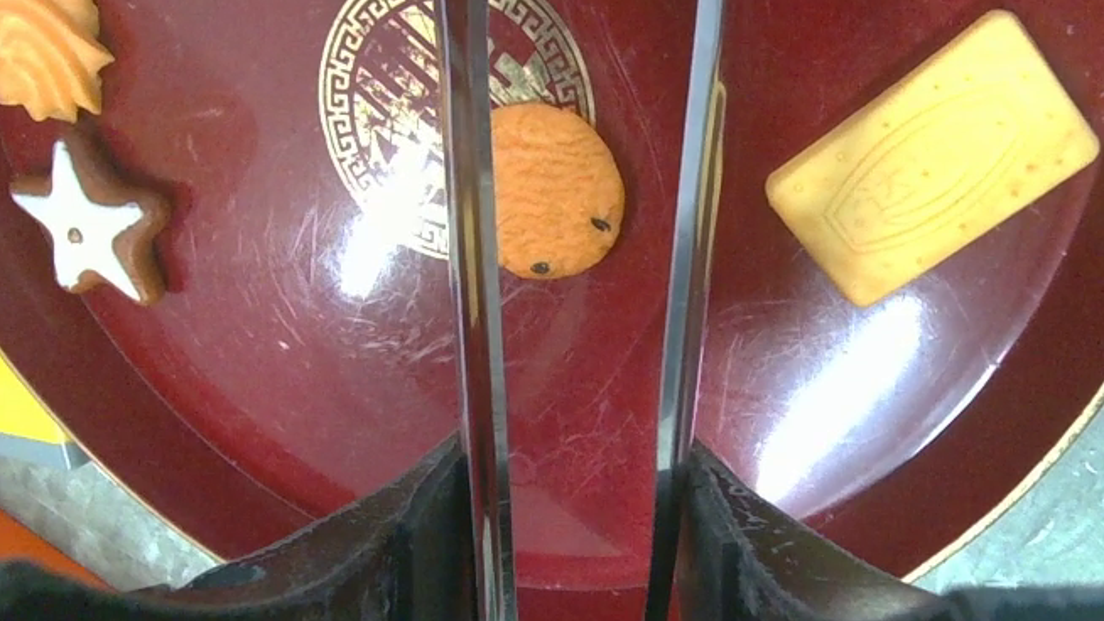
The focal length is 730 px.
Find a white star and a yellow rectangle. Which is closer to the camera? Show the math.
White star: at (86, 221), depth ~ 19.7 cm
Yellow rectangle: at (930, 156), depth ~ 14.4 cm
Depths: 14.4 < 19.7
Answer: yellow rectangle
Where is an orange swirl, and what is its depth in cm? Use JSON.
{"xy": [22, 27], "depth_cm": 17.6}
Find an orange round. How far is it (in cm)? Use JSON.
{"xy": [559, 191], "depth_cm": 16.7}
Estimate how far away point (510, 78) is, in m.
0.165
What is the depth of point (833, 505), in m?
0.192
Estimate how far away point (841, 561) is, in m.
0.082
